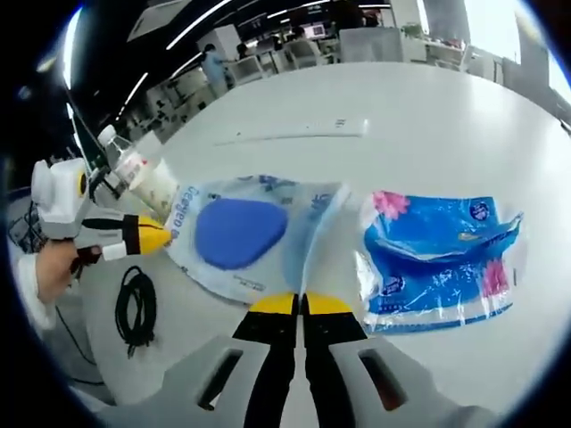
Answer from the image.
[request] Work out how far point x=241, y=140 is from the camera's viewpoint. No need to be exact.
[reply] ~322 millimeters
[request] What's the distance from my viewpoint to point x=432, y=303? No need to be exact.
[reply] ~88 millimeters
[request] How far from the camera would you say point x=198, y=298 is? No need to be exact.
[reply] ~148 millimeters
